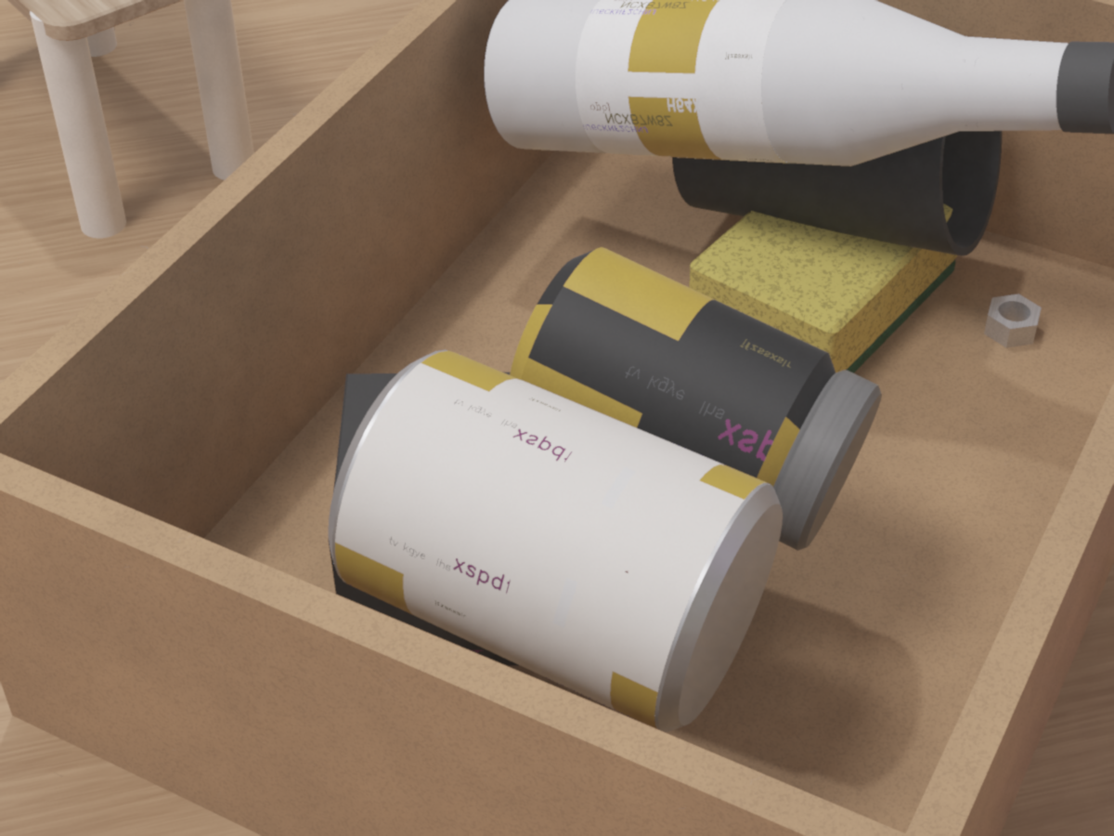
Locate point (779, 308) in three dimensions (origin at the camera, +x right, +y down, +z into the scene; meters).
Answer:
(0.083, -0.041, 0.685)

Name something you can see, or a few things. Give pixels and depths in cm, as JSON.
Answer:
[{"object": "can", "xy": [554, 536], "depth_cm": 48.0}, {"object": "jar", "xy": [701, 380], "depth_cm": 54.4}]

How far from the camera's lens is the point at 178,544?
491 millimetres

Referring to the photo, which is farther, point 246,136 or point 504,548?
point 246,136

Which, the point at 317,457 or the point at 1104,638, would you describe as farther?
the point at 317,457

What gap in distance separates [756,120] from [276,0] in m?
0.361

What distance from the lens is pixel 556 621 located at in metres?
0.482

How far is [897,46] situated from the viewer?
0.623m

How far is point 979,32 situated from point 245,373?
12.43 inches

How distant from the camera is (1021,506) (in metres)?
0.659

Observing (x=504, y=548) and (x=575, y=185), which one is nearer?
(x=504, y=548)

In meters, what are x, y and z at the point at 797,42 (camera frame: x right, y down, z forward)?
(0.083, -0.130, 0.632)

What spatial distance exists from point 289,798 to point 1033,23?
1.333ft

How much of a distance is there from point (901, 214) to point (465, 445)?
10.08 inches

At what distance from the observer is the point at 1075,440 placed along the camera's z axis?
2.241 ft

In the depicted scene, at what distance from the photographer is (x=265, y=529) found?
0.654 metres

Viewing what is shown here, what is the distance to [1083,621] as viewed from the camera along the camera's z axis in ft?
1.954

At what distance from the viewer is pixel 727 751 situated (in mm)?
583
